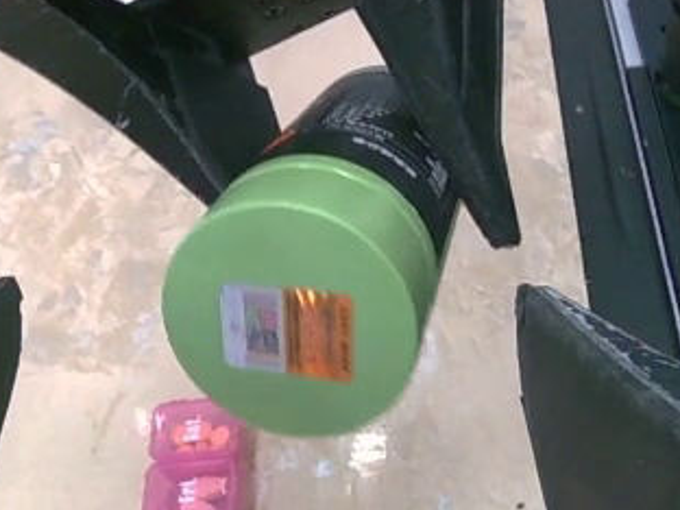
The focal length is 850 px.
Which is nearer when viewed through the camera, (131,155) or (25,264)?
(25,264)

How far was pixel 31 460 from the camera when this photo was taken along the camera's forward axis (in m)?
0.42

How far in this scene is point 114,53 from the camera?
7.39 inches

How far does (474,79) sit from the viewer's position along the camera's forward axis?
0.21 metres

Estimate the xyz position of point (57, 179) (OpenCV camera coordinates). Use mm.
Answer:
(-180, -48, 534)

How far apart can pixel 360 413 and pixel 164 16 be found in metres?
0.11

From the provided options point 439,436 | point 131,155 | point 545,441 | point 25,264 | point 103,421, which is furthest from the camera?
point 131,155

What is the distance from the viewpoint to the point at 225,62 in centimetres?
23.6

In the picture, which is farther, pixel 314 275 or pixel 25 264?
pixel 25 264

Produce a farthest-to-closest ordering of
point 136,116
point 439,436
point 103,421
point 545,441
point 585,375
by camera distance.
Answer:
point 103,421 > point 439,436 > point 136,116 > point 545,441 > point 585,375

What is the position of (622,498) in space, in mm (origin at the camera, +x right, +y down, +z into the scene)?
(33, 28, 103)

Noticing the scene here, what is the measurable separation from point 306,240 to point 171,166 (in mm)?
73

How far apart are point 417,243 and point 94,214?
386 millimetres

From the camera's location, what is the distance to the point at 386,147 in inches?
7.05

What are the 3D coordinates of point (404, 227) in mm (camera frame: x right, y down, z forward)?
(12, -5, 157)

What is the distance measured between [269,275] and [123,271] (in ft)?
1.12

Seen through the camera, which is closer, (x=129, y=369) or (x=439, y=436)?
(x=439, y=436)

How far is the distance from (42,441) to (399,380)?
1.037ft

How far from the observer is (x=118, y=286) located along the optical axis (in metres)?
0.47

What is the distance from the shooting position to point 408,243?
0.16 meters

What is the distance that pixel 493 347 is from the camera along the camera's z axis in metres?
0.41

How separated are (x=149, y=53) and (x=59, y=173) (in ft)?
1.19

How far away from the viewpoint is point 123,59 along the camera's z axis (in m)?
0.19
